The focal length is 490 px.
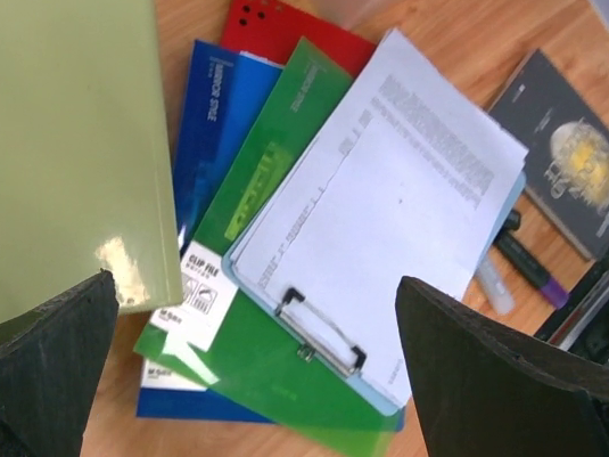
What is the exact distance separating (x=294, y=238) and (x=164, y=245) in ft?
0.612

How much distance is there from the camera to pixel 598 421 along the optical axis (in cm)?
6.6

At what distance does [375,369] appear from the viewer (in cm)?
44.6

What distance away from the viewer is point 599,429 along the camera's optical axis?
0.215 feet

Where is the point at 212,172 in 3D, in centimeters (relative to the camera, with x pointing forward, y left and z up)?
(41.1, 7.9, 4.7)

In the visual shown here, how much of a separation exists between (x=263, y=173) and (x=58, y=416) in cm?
33.3

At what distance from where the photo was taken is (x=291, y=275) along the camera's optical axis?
0.416 m

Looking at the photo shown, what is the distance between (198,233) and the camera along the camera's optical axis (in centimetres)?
38.4

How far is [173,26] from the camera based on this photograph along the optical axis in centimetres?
45.1

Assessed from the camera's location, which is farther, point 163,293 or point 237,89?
point 237,89

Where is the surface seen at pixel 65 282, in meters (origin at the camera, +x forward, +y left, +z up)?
(0.217, 0.110, -0.025)

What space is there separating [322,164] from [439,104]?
6.49 inches

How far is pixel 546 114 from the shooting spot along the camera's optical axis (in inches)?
23.51

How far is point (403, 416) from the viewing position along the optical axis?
46.4 centimetres

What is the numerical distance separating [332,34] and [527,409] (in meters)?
0.473

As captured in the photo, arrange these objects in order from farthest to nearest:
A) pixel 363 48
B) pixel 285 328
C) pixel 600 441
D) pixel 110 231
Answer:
pixel 363 48, pixel 285 328, pixel 110 231, pixel 600 441

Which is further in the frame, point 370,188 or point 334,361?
point 370,188

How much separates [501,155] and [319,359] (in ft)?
1.007

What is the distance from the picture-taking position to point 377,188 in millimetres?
473

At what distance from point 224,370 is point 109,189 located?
0.661ft

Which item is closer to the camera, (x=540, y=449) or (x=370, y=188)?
(x=540, y=449)

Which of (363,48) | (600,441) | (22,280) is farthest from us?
(363,48)

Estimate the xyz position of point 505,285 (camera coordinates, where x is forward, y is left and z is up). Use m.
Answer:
(0.562, -0.220, -0.063)
